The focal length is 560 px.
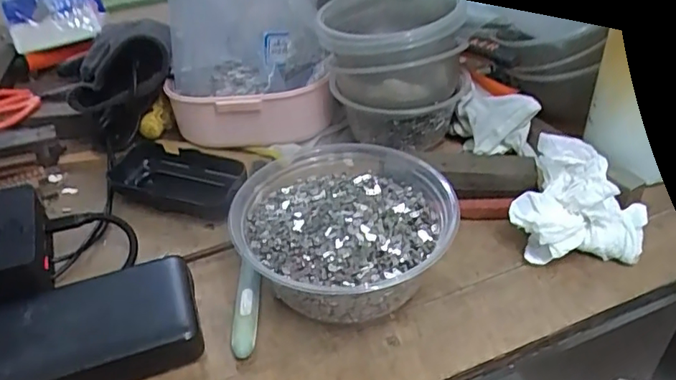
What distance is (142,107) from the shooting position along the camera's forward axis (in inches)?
20.65

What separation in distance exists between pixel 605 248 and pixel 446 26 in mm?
189

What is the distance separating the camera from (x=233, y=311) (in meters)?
0.35

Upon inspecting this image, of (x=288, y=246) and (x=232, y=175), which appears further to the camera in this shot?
(x=232, y=175)

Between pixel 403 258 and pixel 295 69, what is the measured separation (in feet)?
0.87

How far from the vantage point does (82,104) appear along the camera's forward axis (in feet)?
1.69

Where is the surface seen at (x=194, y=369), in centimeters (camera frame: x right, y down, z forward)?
(-8.4, 10.5, 32.7)

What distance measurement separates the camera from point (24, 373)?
302 millimetres

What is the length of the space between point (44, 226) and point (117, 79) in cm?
15.0

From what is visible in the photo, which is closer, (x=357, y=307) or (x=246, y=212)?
(x=357, y=307)

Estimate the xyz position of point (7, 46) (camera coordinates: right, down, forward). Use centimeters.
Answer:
(-42.5, -18.5, 72.2)

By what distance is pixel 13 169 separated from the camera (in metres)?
0.48

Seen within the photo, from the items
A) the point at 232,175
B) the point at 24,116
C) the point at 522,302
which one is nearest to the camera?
the point at 522,302

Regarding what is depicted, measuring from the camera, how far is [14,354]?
31.0 cm

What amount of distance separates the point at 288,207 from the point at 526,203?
0.512 feet

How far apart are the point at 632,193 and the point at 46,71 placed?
0.62 meters

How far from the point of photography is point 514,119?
45.5cm

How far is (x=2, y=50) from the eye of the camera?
2.410 feet

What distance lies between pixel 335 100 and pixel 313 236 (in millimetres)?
187

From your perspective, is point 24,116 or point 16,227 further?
point 24,116

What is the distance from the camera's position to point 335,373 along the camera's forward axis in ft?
1.05

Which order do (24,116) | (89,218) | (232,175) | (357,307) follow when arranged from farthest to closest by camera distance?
(24,116), (232,175), (89,218), (357,307)

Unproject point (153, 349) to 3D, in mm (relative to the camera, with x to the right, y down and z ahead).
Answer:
(-103, 89, 312)
